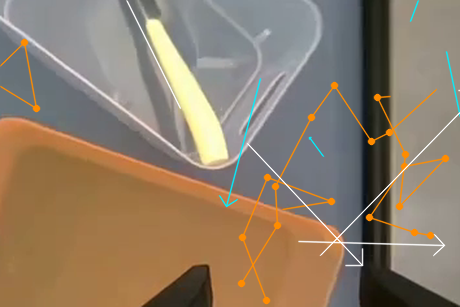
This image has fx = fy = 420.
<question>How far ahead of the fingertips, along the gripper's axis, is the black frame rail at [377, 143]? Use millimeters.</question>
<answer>294</answer>
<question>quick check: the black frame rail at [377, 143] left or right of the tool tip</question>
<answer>right</answer>
